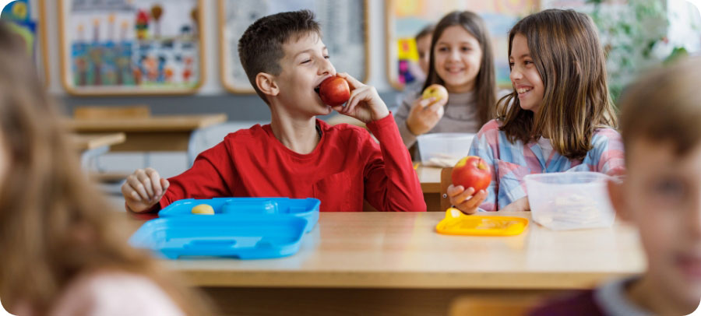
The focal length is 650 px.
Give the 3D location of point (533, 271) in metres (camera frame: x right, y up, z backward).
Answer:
(0.28, -0.17, -1.00)

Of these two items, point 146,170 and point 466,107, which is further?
point 466,107

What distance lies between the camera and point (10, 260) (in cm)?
69

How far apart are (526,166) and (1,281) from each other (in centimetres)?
133

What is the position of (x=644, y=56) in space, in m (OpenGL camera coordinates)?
(1.97, 0.68, -4.38)

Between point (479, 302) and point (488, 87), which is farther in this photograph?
point (488, 87)

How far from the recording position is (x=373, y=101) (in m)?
1.70

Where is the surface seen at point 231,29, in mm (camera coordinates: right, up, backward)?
(-949, 1024, -5219)

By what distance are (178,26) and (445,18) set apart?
2.86 meters

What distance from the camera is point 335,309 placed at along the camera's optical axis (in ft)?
3.87

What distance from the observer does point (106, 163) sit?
18.6ft

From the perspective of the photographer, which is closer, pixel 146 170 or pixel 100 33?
pixel 146 170

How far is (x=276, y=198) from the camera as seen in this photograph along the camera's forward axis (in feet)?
4.88

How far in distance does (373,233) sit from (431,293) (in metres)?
0.19

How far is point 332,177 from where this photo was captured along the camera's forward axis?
5.75ft

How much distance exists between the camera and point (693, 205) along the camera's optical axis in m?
0.64

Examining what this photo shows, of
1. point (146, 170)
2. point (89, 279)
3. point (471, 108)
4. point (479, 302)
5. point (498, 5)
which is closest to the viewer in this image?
point (89, 279)

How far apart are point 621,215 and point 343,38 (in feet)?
14.9

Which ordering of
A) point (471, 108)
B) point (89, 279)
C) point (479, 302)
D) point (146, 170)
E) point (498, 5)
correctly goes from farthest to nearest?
point (498, 5) > point (471, 108) > point (146, 170) > point (479, 302) > point (89, 279)

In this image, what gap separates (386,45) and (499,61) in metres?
0.88

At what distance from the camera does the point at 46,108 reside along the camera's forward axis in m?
0.70

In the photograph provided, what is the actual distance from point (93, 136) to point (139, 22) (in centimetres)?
163

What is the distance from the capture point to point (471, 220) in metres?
1.37
